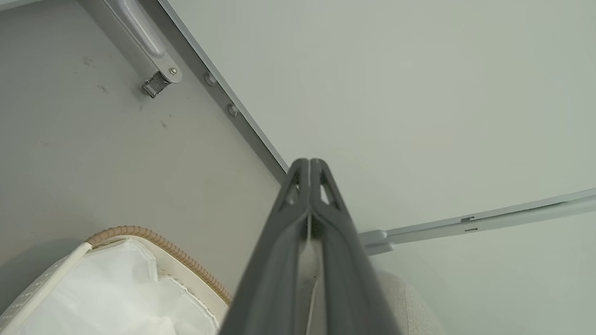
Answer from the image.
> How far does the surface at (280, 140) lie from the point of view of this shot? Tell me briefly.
77.7 cm or so.
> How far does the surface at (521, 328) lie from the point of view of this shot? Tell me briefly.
111.5 cm or so.
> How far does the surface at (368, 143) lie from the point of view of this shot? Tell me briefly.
72.2 cm or so.
